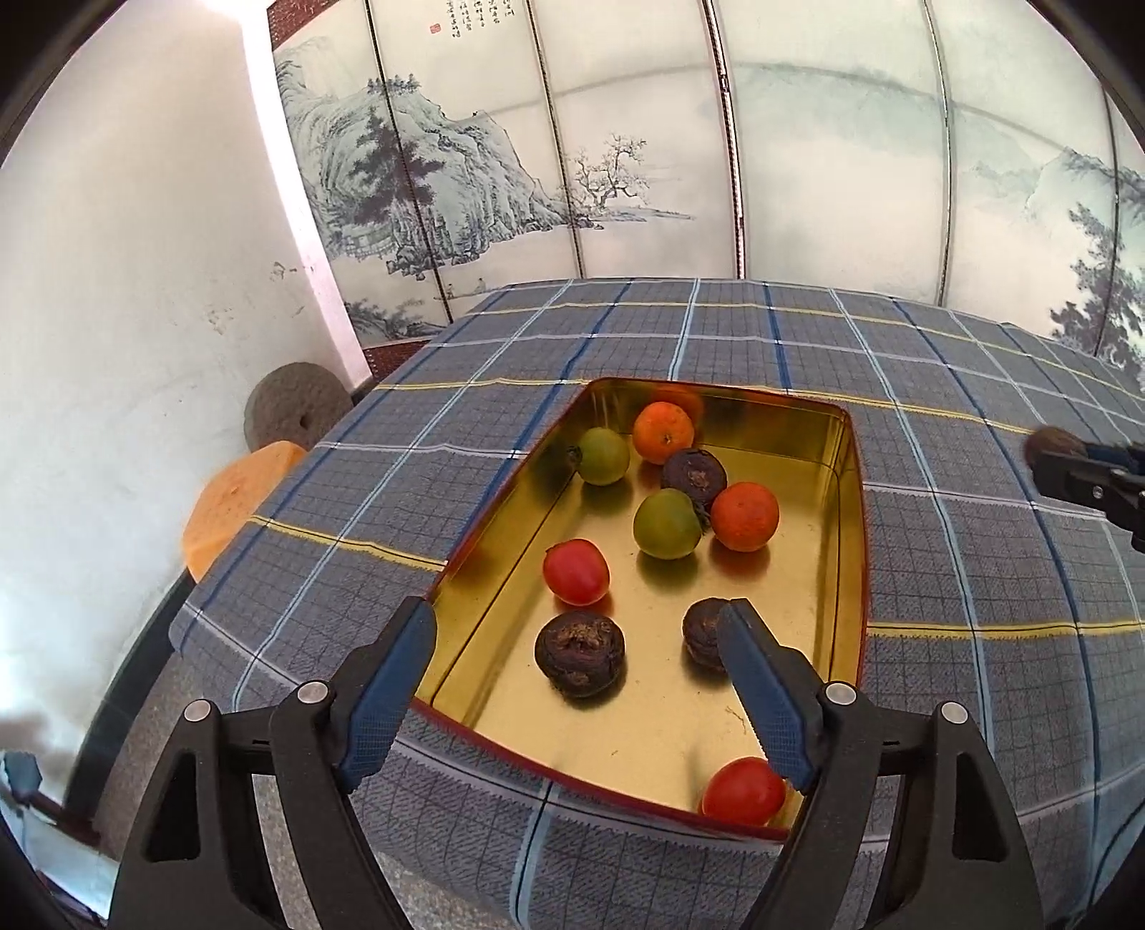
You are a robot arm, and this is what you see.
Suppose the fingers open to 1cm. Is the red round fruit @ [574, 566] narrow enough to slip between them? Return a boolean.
False
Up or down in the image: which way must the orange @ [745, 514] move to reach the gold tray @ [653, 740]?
Down
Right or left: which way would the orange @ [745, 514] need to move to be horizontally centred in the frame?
Left
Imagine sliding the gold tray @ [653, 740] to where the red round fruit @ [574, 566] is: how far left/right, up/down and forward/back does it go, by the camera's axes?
3.4cm to the left, 7.0cm up, 4.5cm forward
